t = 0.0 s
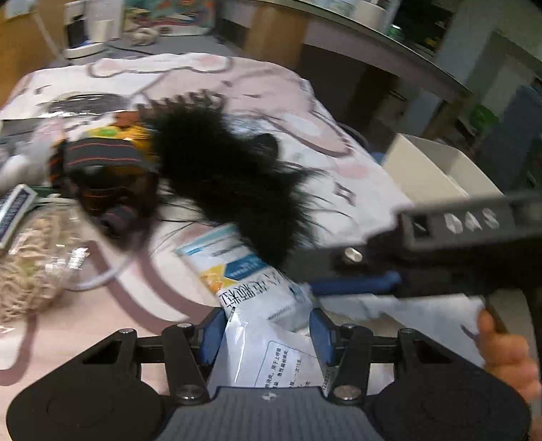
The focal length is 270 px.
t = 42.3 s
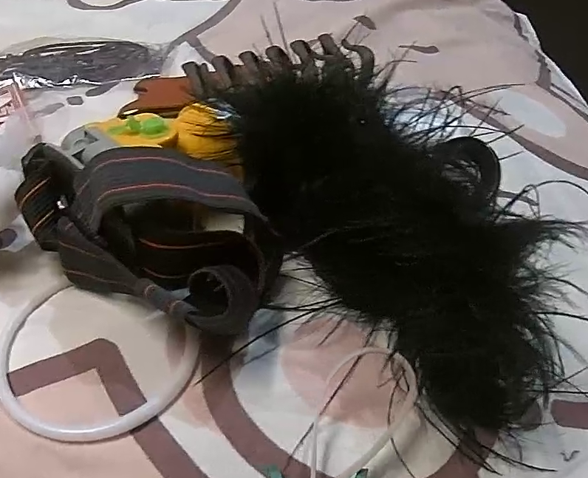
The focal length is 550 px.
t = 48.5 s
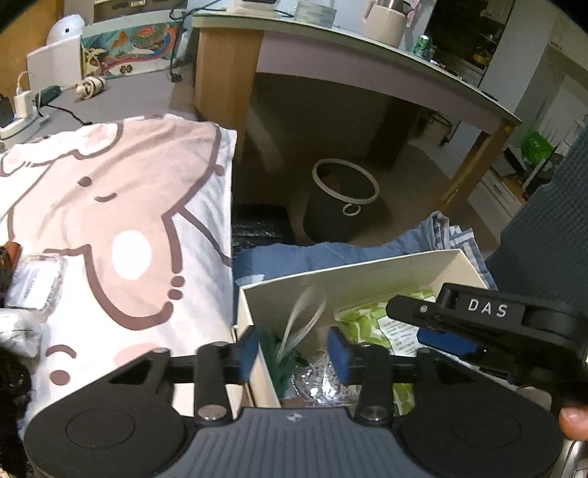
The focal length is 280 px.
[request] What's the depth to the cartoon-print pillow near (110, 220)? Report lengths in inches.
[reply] ~10.4 inches
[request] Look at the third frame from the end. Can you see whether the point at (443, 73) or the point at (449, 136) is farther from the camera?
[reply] the point at (449, 136)
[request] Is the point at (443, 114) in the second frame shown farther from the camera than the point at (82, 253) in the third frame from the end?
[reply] yes
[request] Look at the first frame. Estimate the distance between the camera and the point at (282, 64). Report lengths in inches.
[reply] ~27.4 inches
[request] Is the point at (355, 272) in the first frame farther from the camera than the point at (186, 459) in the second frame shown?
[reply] no
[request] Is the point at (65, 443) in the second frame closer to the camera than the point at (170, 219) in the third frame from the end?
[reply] yes
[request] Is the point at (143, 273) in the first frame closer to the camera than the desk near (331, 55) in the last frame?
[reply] yes
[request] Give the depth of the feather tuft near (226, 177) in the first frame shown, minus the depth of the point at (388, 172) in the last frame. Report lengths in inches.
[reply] -54.1 inches
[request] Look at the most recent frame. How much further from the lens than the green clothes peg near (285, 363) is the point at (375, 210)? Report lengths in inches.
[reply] ~41.2 inches
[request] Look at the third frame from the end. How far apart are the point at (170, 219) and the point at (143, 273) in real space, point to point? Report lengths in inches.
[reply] ~2.1 inches
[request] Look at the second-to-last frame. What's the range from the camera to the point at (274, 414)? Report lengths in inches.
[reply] ~7.1 inches
